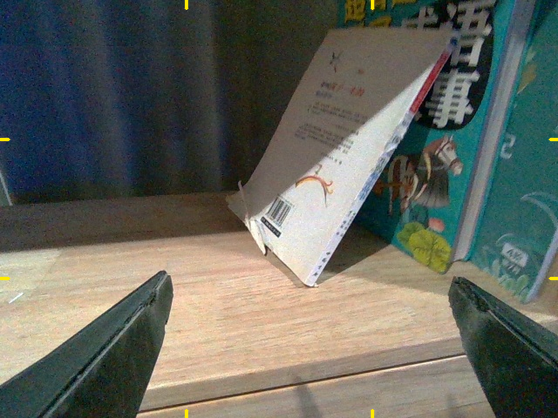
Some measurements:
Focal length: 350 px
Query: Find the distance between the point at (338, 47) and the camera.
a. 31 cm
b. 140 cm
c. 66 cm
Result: a.
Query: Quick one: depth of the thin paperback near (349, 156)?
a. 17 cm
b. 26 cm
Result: b.
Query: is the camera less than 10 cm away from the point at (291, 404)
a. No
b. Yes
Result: a.
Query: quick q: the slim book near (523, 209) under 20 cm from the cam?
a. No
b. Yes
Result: a.
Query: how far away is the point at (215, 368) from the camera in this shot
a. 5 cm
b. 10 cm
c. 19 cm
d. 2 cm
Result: c.
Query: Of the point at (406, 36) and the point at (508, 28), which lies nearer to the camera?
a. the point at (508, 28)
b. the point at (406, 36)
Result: a.
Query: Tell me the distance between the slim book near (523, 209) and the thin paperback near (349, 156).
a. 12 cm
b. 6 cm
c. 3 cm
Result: a.
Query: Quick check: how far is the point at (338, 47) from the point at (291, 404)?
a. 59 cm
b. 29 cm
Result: b.
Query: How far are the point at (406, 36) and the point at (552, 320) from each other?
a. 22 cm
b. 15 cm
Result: a.
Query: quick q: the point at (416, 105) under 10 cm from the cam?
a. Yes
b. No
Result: b.
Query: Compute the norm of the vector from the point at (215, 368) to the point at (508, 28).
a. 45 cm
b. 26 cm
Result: b.
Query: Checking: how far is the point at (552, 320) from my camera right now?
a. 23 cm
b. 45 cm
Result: a.
